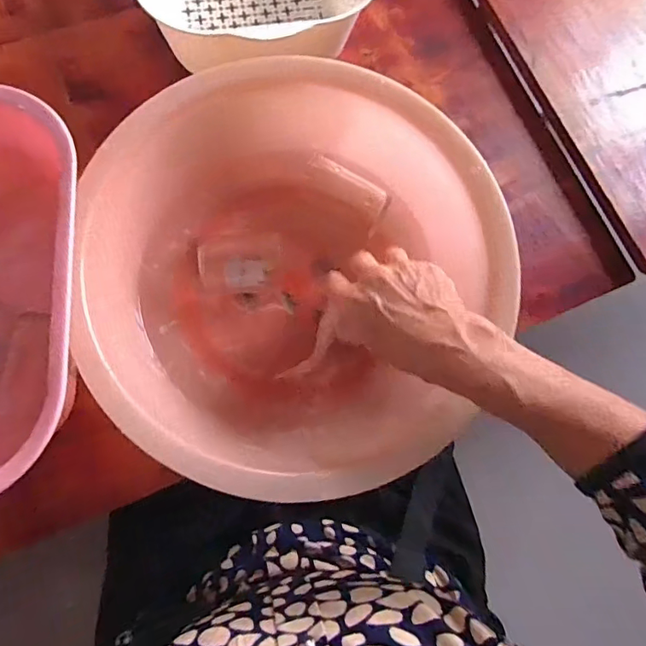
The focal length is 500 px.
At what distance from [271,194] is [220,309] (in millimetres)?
116

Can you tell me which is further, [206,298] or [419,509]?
[419,509]

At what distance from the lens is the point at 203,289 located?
446 millimetres

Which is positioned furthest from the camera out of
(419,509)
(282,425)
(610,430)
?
(419,509)

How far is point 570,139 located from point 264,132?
1.017 ft

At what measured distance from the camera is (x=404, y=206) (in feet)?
1.518

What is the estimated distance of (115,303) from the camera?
1.253 ft

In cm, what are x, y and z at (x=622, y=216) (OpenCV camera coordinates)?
(28.6, -10.5, 49.2)

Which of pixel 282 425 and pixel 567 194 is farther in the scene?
pixel 567 194

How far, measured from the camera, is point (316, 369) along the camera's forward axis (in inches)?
17.64

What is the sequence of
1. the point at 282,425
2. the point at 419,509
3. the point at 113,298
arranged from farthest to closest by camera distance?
the point at 419,509 > the point at 282,425 > the point at 113,298

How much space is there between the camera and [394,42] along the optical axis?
20.79 inches

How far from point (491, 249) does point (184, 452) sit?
0.879 ft

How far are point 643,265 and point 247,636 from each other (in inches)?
18.15

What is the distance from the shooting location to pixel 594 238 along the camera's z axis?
1.656ft

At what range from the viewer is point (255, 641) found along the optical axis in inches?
12.37

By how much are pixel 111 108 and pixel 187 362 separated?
0.271 m

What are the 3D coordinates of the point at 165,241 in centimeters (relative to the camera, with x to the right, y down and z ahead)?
(-14.5, -7.6, 44.8)

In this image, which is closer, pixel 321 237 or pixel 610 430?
pixel 610 430

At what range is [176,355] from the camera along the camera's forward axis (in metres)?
0.440

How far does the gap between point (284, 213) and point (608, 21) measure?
1.367 ft

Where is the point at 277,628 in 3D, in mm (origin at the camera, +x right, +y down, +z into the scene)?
(-29, 186, 327)

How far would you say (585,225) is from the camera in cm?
50.6
